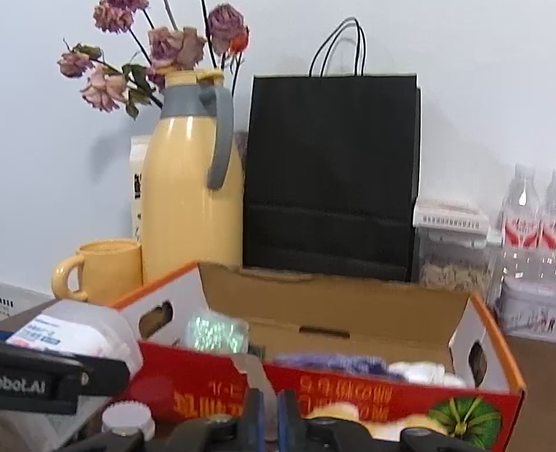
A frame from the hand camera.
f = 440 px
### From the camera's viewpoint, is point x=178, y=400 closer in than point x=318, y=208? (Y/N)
Y

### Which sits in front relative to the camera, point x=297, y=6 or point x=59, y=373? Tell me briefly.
Looking at point x=297, y=6 and point x=59, y=373, what sits nearer the lens is point x=59, y=373.

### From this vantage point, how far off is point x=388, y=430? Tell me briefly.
From the viewpoint of this photo, point x=388, y=430 is 220 millimeters away.

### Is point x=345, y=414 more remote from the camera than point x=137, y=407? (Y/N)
N

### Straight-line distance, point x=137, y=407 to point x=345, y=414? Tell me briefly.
The segment joining point x=137, y=407 and point x=345, y=414 has a length of 159 millimeters.

